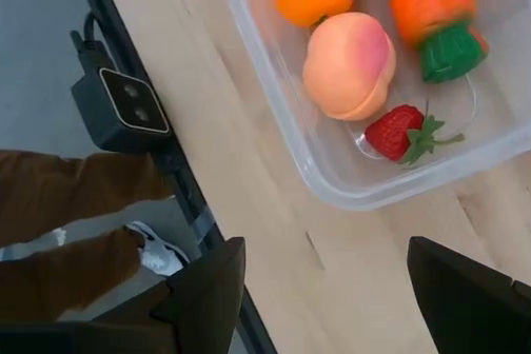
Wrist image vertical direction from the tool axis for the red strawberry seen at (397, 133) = up
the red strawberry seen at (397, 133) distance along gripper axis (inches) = 4
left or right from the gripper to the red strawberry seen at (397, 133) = right
